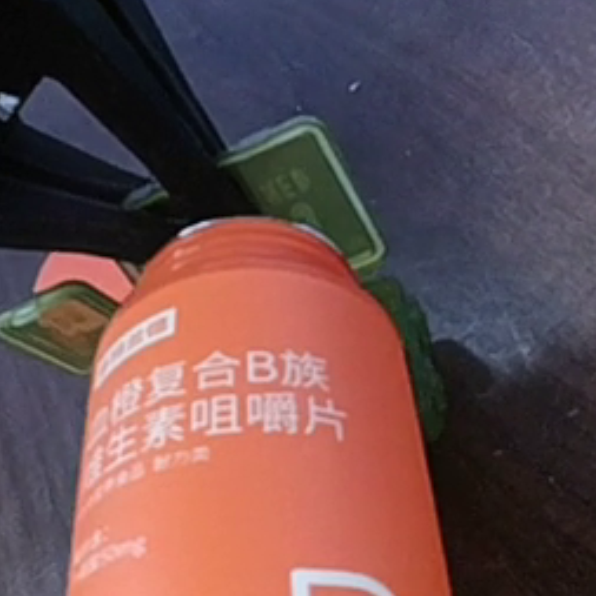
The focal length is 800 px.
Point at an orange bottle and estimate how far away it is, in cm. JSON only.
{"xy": [241, 486], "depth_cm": 8.7}
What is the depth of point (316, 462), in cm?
9.0
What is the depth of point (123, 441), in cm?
9.8
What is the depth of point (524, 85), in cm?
22.5
